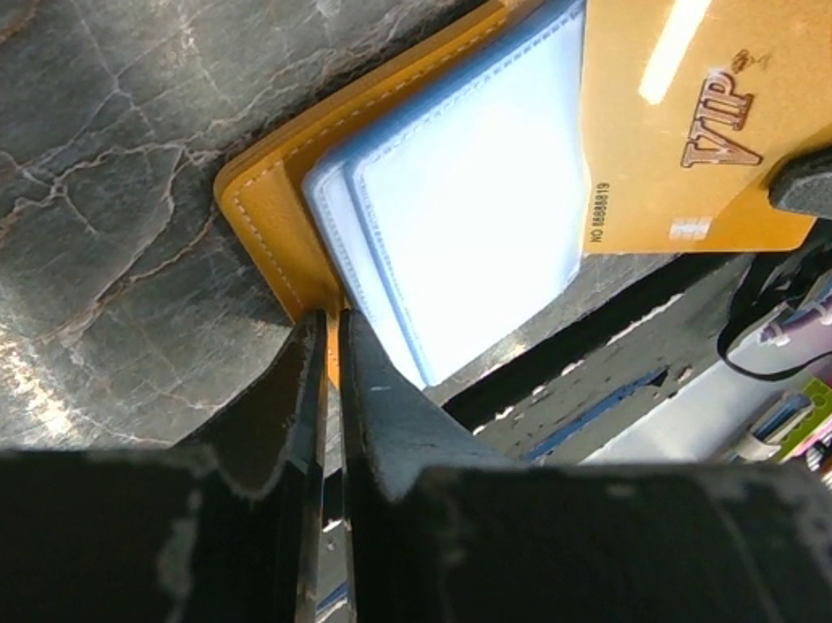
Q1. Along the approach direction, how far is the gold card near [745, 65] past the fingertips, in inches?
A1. Around 0.9in.

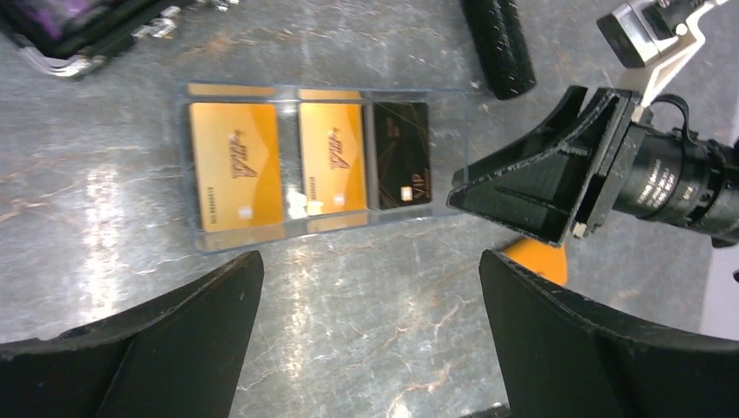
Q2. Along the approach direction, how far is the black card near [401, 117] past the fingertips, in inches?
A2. Around 6.7in.

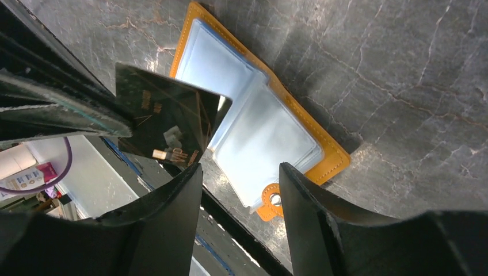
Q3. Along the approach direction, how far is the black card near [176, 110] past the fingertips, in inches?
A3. Around 0.6in.

